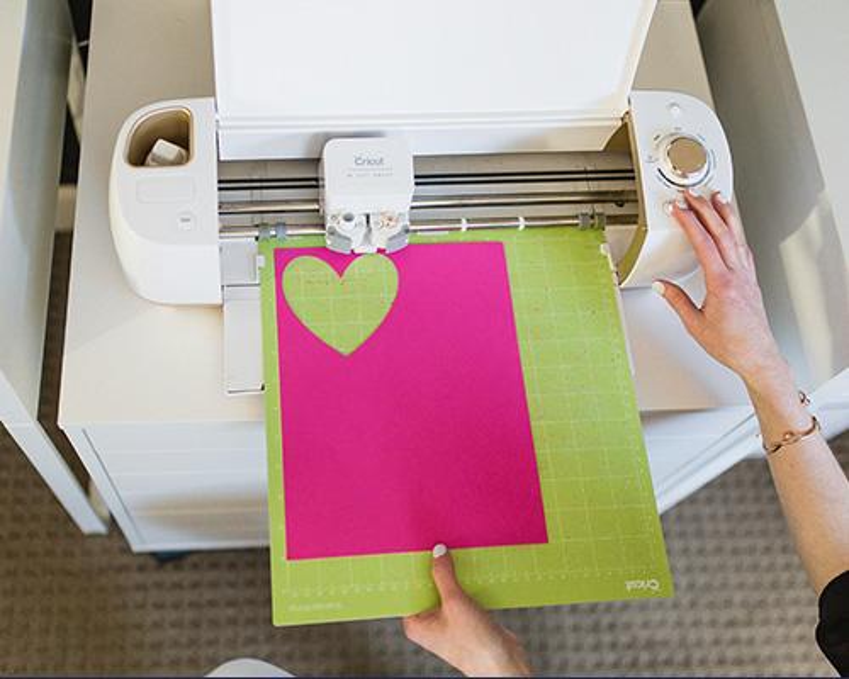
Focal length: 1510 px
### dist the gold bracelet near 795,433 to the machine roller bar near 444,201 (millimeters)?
About 374 mm, straight-line.

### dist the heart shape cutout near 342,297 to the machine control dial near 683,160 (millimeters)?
About 326 mm, straight-line.

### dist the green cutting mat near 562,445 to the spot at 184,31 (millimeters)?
About 548 mm, straight-line.

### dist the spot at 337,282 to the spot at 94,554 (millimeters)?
About 621 mm, straight-line.

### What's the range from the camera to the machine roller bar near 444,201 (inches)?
Looks like 54 in.

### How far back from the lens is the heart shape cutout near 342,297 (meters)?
About 1.35 m.

